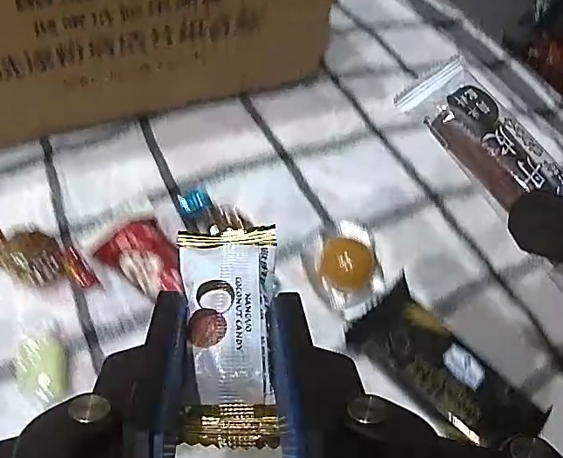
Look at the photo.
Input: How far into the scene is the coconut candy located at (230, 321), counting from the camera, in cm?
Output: The coconut candy located at (230, 321) sits about 12 centimeters away.
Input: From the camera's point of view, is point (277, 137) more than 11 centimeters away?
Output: yep
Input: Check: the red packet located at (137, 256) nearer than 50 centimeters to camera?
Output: yep
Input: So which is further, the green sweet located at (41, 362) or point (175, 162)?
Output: It's point (175, 162).
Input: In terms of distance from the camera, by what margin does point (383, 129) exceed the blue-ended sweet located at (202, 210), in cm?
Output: I'd say 7 centimeters.
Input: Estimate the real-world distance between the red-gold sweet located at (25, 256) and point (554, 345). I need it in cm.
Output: Best guess: 24 centimeters.
